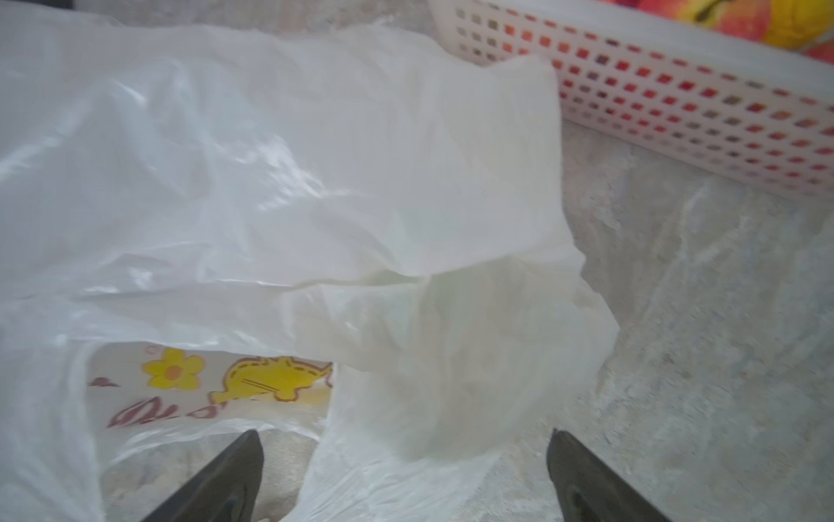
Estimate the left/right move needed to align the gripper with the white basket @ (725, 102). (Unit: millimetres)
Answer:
Right by 160 millimeters
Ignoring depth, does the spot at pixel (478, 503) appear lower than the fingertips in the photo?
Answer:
Yes
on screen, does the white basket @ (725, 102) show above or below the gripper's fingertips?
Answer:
Above
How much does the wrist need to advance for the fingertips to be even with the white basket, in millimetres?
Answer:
106 millimeters
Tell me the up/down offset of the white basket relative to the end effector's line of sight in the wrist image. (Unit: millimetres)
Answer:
Up by 92 millimeters
